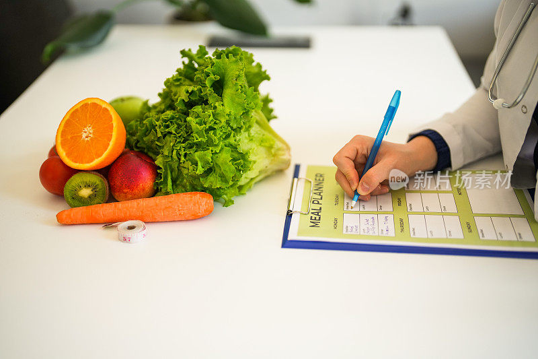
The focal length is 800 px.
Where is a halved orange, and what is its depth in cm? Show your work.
Location: (90, 135)
Opposite edges: (69, 166), (110, 106)
Apparent span = sqrt((110 - 69)^2 + (166 - 106)^2) = 73 px
True span ≈ 8.1 cm
Distance = focal length * true span / apparent span = 800 * 8.1 / 73 = 88.8 cm
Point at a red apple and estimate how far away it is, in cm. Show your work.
Location: (132, 176)
Opposite edges: (116, 199), (148, 155)
Apparent span = sqrt((148 - 116)^2 + (199 - 155)^2) = 54 px
True span ≈ 5.9 cm
Distance = focal length * true span / apparent span = 800 * 5.9 / 54 = 87.4 cm
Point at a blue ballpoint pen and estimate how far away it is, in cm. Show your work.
Location: (380, 137)
Opposite edges: (351, 207), (399, 91)
Apparent span = sqrt((399 - 351)^2 + (207 - 91)^2) = 126 px
True span ≈ 13.6 cm
Distance = focal length * true span / apparent span = 800 * 13.6 / 126 = 86.3 cm
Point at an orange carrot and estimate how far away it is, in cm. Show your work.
Location: (143, 209)
Opposite edges: (56, 217), (212, 203)
Apparent span = sqrt((212 - 56)^2 + (217 - 203)^2) = 157 px
True span ≈ 17.0 cm
Distance = focal length * true span / apparent span = 800 * 17.0 / 157 = 86.6 cm
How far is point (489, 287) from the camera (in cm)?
76.8
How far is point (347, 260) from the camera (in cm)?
80.5
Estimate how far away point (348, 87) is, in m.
1.23
